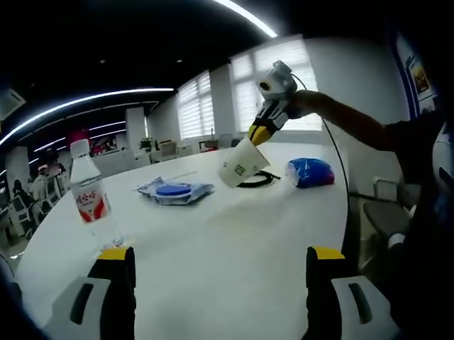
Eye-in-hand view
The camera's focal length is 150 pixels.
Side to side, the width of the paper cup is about 0.052 m.
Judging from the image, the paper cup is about 0.082 m long.
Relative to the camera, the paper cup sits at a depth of 0.247 m.
